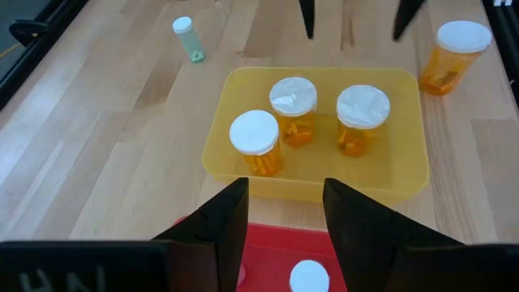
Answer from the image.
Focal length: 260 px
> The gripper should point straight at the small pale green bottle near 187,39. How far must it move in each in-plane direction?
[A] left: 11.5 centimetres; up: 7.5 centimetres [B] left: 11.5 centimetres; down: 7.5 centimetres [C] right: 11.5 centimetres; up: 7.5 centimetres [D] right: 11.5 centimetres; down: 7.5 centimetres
A
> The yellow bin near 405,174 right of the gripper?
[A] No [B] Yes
B
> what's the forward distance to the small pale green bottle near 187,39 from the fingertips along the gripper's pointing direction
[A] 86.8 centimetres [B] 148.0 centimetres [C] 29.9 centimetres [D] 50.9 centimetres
C
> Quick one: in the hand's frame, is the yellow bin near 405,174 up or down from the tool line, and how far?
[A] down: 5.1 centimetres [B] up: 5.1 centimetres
A
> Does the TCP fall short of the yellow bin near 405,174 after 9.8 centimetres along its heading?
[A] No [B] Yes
B
